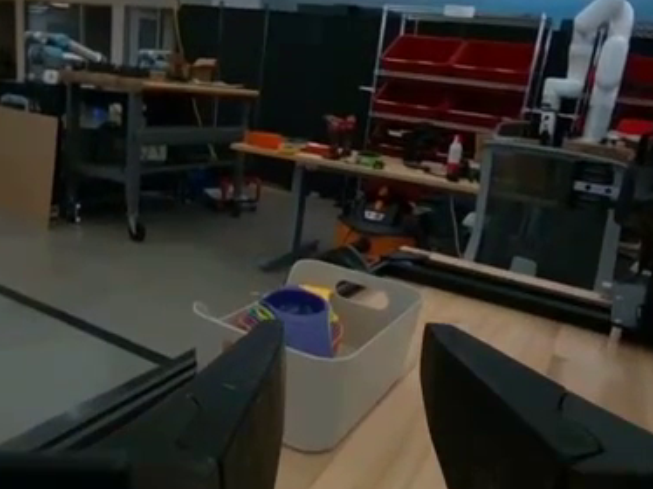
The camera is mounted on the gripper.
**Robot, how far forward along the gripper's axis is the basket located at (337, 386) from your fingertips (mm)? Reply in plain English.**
In the pointing direction, the distance still to close between the jaws and the basket located at (337, 386) is 239 mm.

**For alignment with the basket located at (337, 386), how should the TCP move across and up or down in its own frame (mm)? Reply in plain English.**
The in-plane displacement from the gripper axis to the basket located at (337, 386) amounts to 8 mm to the right and 166 mm down.

